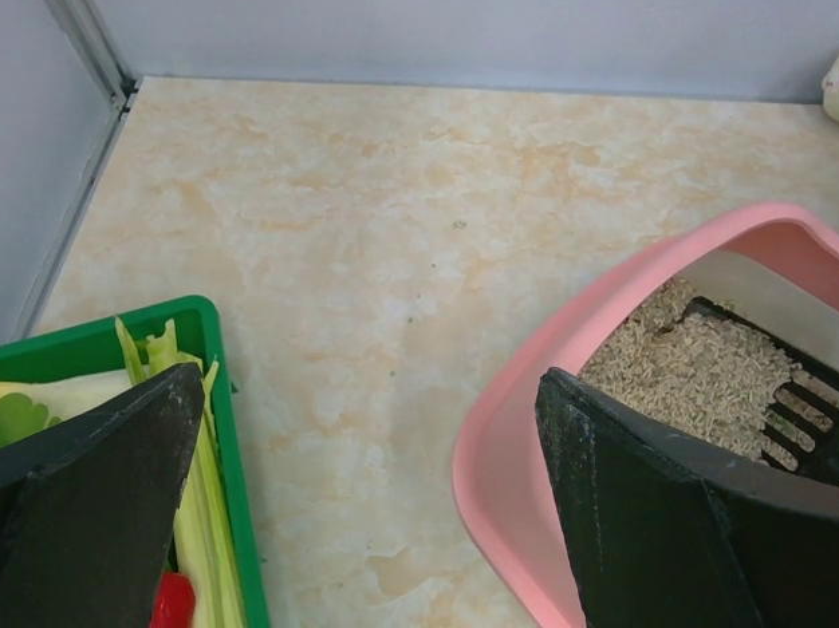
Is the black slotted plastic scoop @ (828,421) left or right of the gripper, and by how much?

11.7 in to the right

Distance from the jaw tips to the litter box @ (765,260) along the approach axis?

7.2 in

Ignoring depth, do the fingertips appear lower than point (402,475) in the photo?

No

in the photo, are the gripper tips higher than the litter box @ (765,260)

No

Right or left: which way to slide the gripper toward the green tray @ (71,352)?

Left

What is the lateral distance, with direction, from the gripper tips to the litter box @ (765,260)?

10.3 in to the right

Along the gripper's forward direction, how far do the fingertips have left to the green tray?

6.5 in

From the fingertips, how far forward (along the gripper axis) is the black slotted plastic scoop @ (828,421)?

3.9 in

